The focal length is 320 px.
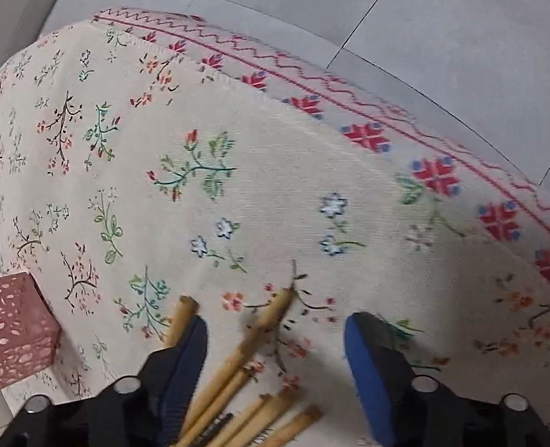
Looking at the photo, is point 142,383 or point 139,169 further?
point 139,169

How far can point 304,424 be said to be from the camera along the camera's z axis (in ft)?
0.42

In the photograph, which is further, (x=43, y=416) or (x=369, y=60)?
(x=369, y=60)

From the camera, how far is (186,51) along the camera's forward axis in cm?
14.3

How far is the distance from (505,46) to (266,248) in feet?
1.33

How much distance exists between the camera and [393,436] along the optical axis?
0.06m

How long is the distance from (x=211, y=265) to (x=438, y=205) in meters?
0.10

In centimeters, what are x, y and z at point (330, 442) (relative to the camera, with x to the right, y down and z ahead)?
(2.6, 10.2, 12.6)

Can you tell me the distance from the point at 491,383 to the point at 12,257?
36.9 centimetres

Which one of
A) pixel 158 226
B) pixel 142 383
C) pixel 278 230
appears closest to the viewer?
pixel 142 383

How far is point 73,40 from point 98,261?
176 mm

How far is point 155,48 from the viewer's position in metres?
0.15

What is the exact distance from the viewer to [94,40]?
174 millimetres

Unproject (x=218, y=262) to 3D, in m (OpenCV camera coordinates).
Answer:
(-0.025, 0.017, 0.141)

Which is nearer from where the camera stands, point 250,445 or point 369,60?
point 250,445

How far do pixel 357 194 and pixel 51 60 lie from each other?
27.4cm

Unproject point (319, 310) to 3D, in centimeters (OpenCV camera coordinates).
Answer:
(1.8, 3.4, 12.4)

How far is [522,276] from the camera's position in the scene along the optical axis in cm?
8.8

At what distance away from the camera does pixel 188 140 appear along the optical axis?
0.14 m

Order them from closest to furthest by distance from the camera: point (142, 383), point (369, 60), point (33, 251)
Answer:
1. point (142, 383)
2. point (33, 251)
3. point (369, 60)

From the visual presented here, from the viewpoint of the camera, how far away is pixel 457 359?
10.1 cm

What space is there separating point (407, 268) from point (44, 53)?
331 mm

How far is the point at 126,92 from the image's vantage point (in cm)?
16.2
